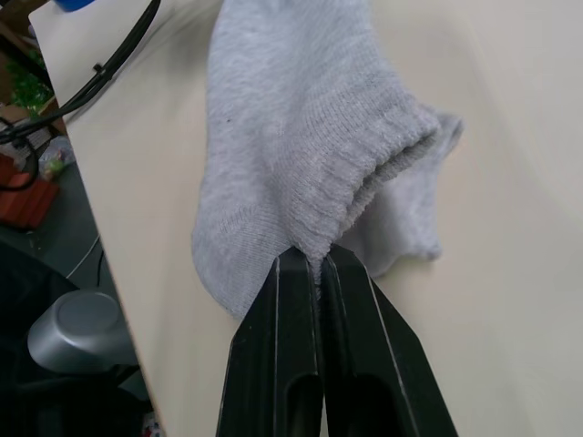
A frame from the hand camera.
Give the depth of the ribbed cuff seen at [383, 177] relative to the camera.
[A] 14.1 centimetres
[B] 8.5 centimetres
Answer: B
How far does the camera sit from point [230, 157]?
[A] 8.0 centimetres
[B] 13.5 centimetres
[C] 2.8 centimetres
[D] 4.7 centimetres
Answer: B
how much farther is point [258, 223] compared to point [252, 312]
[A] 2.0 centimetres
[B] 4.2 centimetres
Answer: B
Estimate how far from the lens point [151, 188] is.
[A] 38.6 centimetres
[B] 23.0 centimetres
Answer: B
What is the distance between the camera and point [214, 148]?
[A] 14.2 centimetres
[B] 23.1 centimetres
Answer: A
